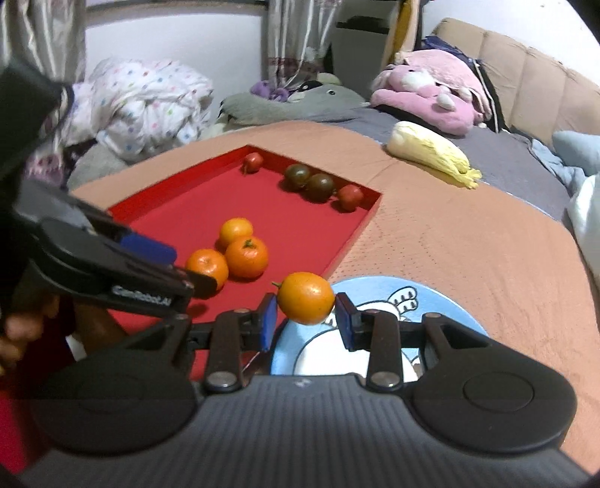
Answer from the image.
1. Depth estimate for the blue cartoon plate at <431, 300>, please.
It's roughly 9.7 in from the lens.
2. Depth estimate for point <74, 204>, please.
It's roughly 5.7 in from the lens.
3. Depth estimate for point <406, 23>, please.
It's roughly 41.3 in from the lens.
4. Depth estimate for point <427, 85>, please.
It's roughly 31.4 in from the lens.
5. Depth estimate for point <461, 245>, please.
It's roughly 13.3 in from the lens.
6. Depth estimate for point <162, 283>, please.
It's roughly 4.9 in from the lens.
